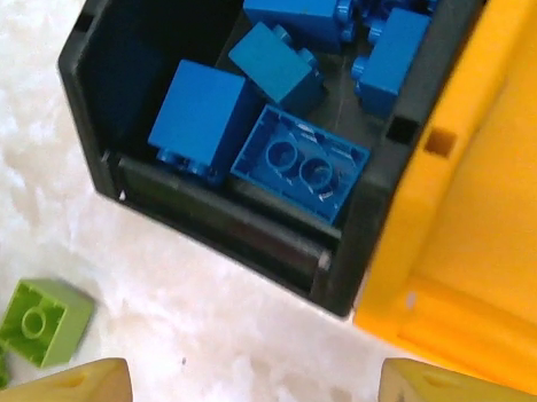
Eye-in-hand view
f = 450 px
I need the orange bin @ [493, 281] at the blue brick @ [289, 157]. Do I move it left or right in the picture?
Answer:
left
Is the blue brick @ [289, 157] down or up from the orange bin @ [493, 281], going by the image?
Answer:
up
